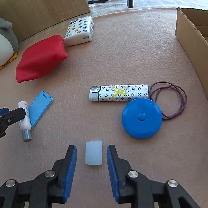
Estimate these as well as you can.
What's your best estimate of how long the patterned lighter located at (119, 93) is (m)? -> 0.080m
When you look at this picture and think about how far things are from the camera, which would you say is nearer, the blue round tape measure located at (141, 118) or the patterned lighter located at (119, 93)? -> the blue round tape measure
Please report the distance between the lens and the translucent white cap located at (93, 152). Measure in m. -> 0.162m
